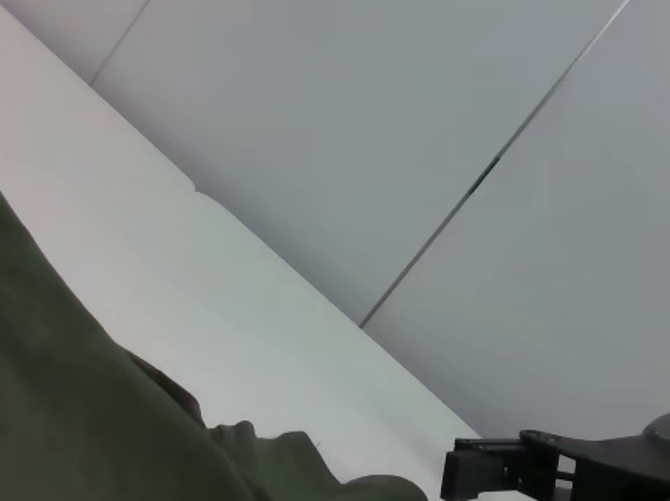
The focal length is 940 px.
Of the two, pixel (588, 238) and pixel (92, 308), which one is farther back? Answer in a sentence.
Ranking pixel (588, 238) and pixel (92, 308) by depth, the farther comes out as pixel (588, 238).
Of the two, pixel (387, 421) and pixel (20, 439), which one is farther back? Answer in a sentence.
Ranking pixel (387, 421) and pixel (20, 439) by depth, the farther comes out as pixel (387, 421).
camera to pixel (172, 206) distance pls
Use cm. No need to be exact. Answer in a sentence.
The z-distance from the camera to pixel (172, 206) is 80 centimeters.
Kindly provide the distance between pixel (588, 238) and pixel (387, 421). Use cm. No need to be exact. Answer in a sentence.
The direct distance between pixel (588, 238) and pixel (387, 421) works out to 29 centimeters.
